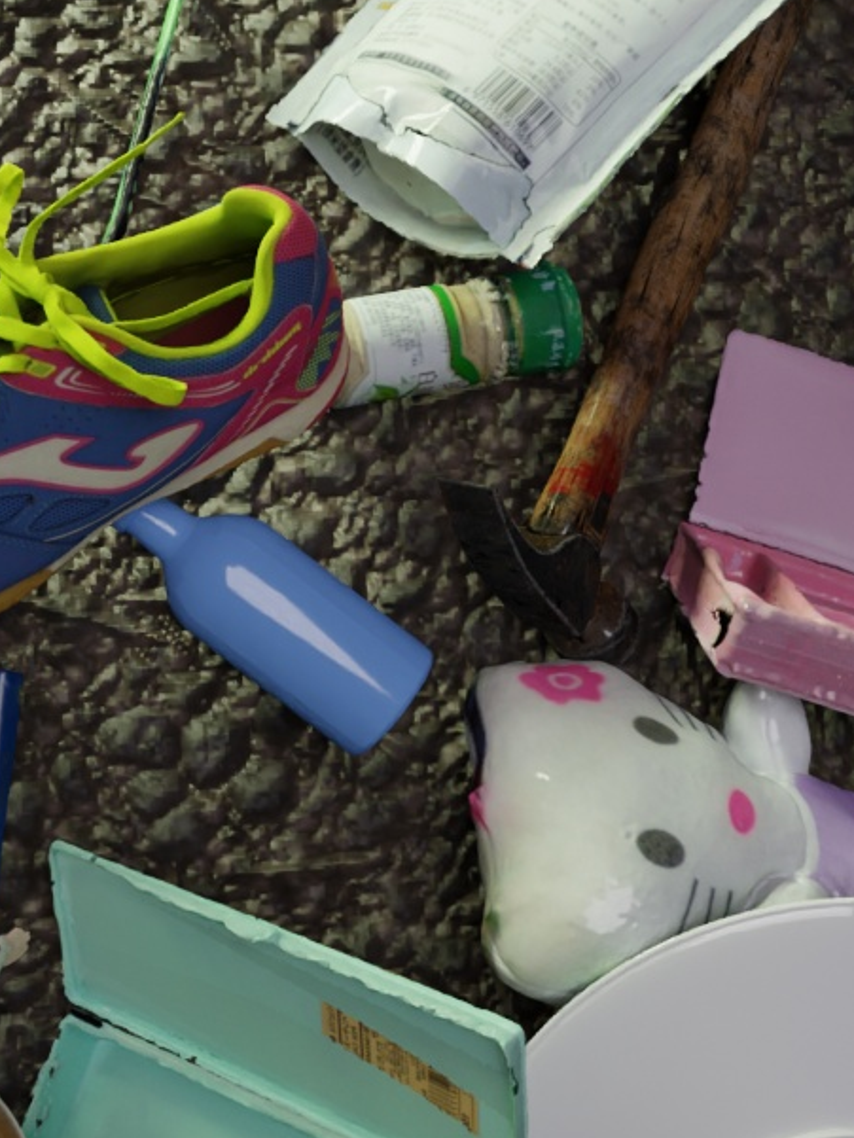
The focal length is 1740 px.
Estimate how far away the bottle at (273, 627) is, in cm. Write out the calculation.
Edge pixels: (129, 512), (398, 720)
Actual size ~ 12.2 cm
Size in the image = sqrt((398 - 129)**2 + (720 - 512)**2) = 340 px
Depth = focal length * actual size / size in the image = 1740 * 12.2 / 340 = 62.4 cm
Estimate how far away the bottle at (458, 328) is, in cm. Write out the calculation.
Edge pixels: (347, 358), (582, 316)
Actual size ~ 8.9 cm
Size in the image = sqrt((582 - 347)**2 + (358 - 316)**2) = 239 px
Depth = focal length * actual size / size in the image = 1740 * 8.9 / 239 = 64.8 cm
